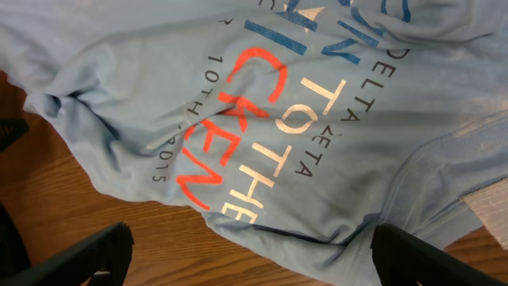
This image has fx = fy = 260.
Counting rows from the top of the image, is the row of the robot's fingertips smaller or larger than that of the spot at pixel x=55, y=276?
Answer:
Smaller.
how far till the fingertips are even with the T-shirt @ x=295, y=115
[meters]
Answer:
~0.142 m.
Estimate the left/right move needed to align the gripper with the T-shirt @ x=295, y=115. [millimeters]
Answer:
Right by 37 mm.
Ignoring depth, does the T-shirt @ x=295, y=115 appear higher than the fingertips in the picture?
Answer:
Yes.
